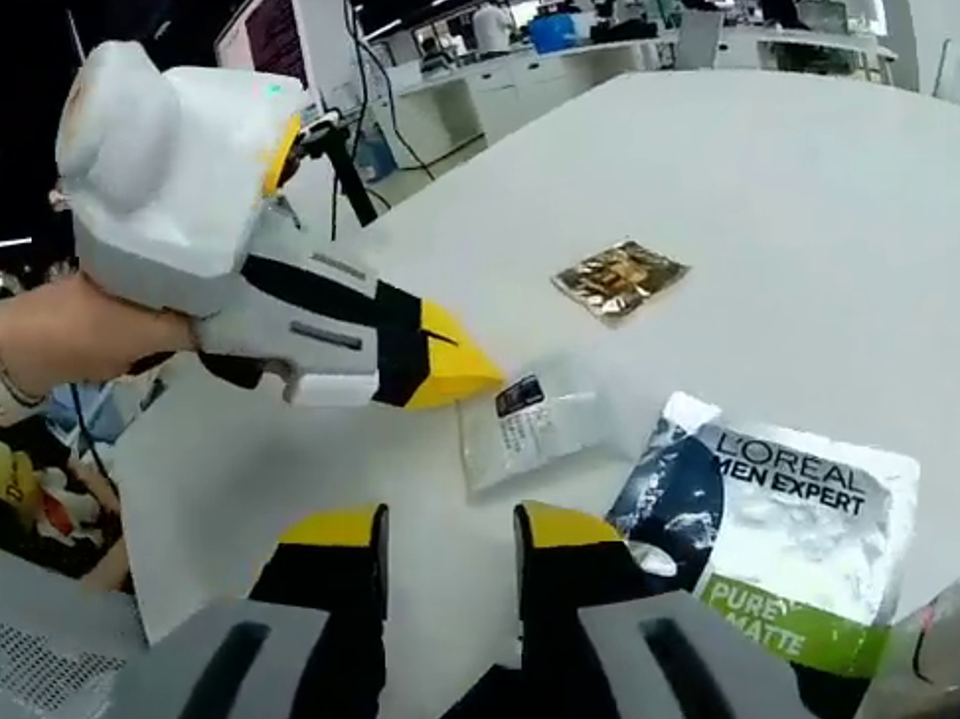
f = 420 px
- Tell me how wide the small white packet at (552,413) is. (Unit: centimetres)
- That'd be about 6.5 centimetres.
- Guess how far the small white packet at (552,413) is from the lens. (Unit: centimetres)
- Around 17.2 centimetres.
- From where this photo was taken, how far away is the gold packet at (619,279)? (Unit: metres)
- It's roughly 0.227 metres from the lens.
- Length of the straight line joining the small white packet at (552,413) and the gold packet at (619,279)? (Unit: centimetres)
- About 10.0 centimetres apart.
